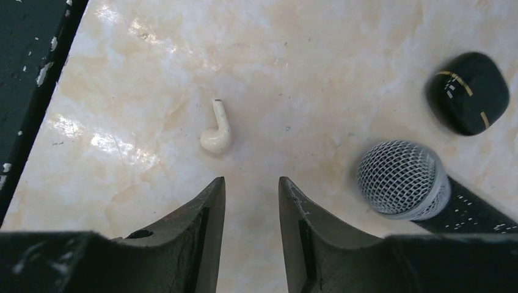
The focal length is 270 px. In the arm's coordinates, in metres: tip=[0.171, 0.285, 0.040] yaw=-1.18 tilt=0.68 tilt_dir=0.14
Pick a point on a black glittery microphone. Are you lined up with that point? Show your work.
Black glittery microphone: at (410, 191)
Spot straight below the gripper: (244, 169)
Gap right in the image ≈ 0.086 m
Gap up in the image ≈ -0.003 m
Image right, in the arm's axes = (cos(yaw), sin(yaw)) = (cos(-1.18), sin(-1.18)) = (0.381, -0.925)
Image up, in the arm's axes = (-sin(yaw), cos(yaw)) = (0.925, 0.381)
Move = gap right × image right + gap up × image up = 0.086 × (0.381, -0.925) + (-0.003) × (0.925, 0.381) = (0.030, -0.081) m
Goal = tip + move = (0.171, 0.285) + (0.030, -0.081) = (0.201, 0.204) m
Distance to move = √(0.030² + (-0.081)²) = 0.086 m
Lined up (within 0.02 m)? 0.086 ≥ 0.02, so no
